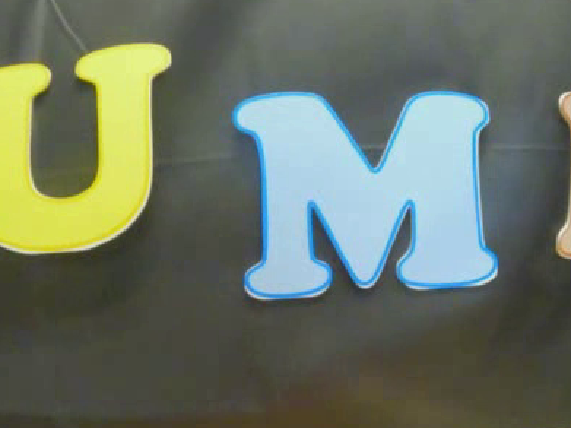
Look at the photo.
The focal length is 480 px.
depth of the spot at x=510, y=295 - 737 mm.
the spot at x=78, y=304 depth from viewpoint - 649 mm.
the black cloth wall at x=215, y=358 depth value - 670 mm.
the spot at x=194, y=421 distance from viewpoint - 659 mm.
